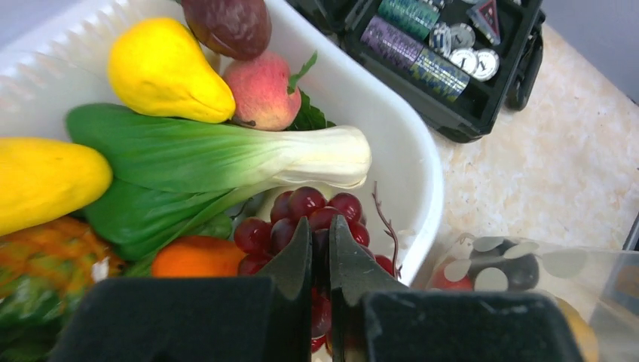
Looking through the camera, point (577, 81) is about 20 in away.
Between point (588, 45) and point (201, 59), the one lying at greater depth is point (588, 45).
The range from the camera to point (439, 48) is 16 in.
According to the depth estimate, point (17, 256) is 8 in from the camera.
